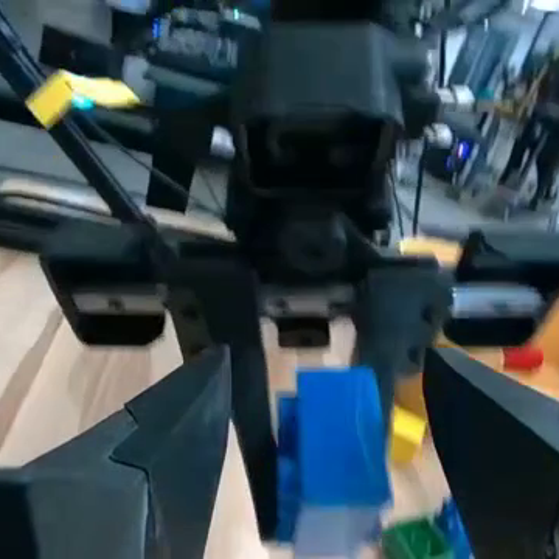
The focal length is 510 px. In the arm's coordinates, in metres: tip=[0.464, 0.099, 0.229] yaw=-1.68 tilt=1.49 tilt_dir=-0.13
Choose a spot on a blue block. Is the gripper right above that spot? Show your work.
Blue block: at (333, 443)
Where the gripper would land: (290, 471)
Gap right in the image: about 0.010 m
Gap up in the image: about 0.005 m
Image right, in the arm's axes = (cos(yaw), sin(yaw)) = (cos(-1.68), sin(-1.68)) = (-0.109, -0.994)
Image up, in the arm's axes = (-sin(yaw), cos(yaw)) = (0.994, -0.109)
Move = gap right * image right + gap up * image up = 0.010 * (-0.109, -0.994) + 0.005 * (0.994, -0.109) = (0.004, -0.010) m
Goal = tip + move = (0.464, 0.099) + (0.004, -0.010) = (0.468, 0.089) m
Distance to move = sqrt(0.004^2 + (-0.010)^2) = 0.011 m
Lined up (within 0.02 m)? 0.011 < 0.02, so yes
